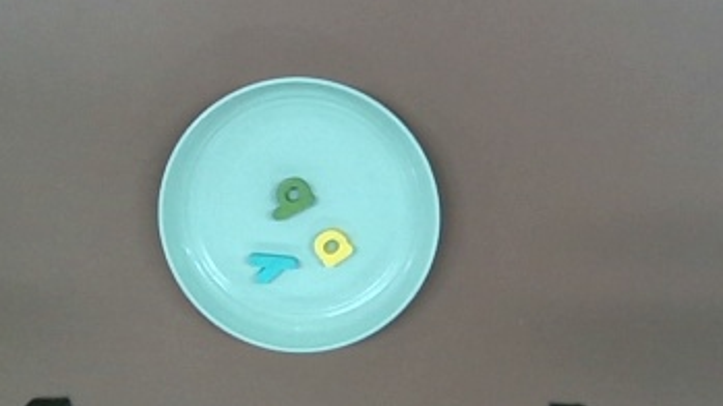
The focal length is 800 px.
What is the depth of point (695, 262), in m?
0.59
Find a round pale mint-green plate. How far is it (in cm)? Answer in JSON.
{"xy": [320, 131], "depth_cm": 57.5}
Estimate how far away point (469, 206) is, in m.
0.59
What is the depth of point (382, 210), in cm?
58.3
